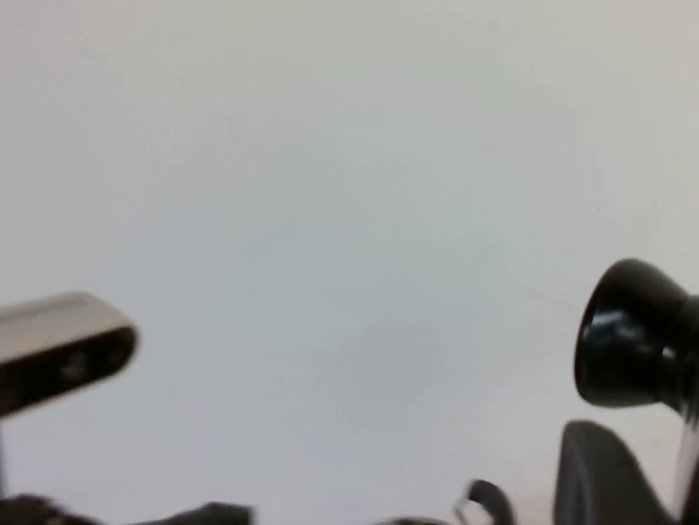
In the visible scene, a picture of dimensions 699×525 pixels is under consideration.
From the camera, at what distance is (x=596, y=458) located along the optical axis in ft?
0.323

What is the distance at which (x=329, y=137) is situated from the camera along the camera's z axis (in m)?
0.477

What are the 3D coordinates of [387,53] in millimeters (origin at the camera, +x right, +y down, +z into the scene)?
(24, -131, 462)

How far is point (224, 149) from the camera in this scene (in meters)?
0.481

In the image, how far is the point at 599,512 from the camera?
0.280 ft

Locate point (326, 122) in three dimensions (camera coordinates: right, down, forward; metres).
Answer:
(-0.015, -0.091, 0.474)

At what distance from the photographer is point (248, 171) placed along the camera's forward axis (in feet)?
1.589

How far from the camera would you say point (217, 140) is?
0.479 meters

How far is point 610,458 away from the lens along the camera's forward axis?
9.9cm

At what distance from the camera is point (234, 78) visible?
0.467 metres

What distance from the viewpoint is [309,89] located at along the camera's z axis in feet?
1.538
